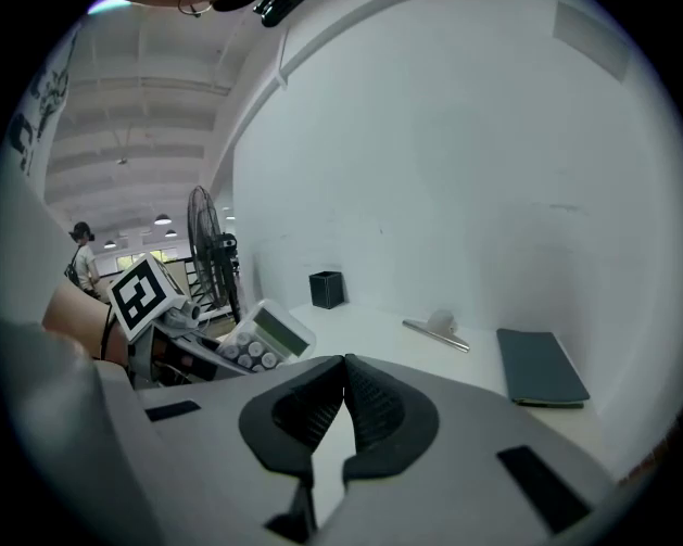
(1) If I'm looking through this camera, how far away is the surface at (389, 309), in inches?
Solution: 21.3 in.
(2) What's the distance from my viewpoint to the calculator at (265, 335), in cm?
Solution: 17.2 cm.
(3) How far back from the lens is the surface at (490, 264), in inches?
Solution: 12.8 in.
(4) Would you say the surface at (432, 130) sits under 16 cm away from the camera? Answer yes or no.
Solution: No.
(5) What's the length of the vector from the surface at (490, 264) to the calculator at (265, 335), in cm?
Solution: 49.1 cm.
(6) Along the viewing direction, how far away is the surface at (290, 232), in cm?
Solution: 85.9 cm.
